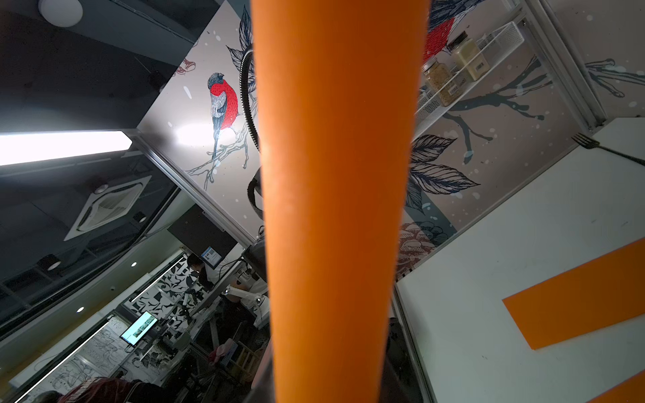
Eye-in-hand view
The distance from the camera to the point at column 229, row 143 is 751 mm.
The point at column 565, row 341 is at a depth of 362 mm.
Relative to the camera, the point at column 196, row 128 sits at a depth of 746 mm.
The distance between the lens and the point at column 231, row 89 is 705 mm.
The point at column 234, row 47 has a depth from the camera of 672 mm.
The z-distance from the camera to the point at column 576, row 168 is 561 mm.
